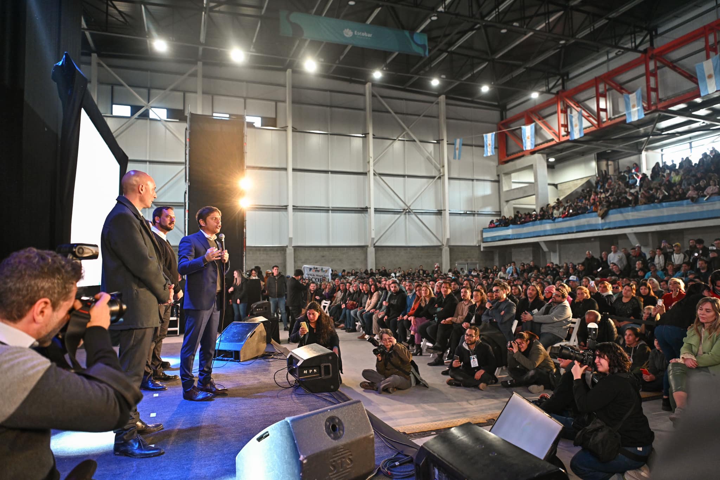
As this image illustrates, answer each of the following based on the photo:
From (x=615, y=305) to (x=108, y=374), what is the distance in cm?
642

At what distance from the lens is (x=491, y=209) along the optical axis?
18766 mm

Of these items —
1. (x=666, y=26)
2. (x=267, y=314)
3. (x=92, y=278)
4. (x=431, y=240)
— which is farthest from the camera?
(x=431, y=240)

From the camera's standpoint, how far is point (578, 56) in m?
15.8

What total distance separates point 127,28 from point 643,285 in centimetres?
1529

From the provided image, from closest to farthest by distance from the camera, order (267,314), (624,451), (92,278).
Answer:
(624,451) → (92,278) → (267,314)

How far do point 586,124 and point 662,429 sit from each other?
49.8 ft

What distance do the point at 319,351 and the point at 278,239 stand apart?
11.9m

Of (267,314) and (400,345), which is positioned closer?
(400,345)

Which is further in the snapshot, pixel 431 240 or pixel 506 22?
pixel 431 240

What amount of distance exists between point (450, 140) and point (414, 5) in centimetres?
729

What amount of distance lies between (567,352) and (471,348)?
177cm

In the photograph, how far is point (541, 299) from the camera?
593 centimetres

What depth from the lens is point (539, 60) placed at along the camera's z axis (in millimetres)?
14844

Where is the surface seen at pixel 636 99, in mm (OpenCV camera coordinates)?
(7675, -3899, 11539)

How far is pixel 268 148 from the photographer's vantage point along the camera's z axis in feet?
51.0

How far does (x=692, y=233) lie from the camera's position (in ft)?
40.0

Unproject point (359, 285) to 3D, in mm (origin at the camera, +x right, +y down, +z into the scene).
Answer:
(-4, 1091, 9883)

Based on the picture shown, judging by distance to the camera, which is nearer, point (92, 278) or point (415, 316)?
point (92, 278)

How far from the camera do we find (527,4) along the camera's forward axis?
1258 cm

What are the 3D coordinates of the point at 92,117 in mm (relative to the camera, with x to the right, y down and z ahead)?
(-2578, -1185, 4008)

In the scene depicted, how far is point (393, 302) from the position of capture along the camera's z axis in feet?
25.7

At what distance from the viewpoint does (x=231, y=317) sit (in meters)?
8.11
